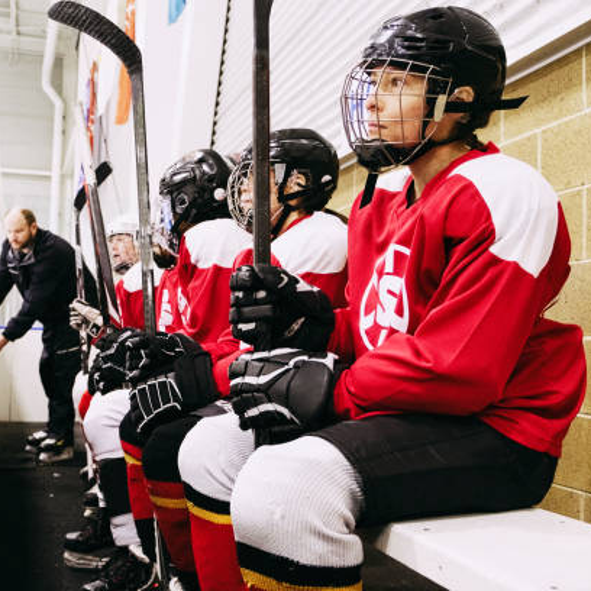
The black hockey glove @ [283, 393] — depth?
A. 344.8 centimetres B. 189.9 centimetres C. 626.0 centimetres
B
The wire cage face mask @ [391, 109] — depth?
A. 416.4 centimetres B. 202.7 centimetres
B
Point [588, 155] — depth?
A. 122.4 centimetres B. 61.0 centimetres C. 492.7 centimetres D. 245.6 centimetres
D
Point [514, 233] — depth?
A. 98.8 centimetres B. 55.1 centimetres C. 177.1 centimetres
C
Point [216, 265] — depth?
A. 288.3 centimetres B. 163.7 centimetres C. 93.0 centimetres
A
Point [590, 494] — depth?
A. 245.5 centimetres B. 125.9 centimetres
A
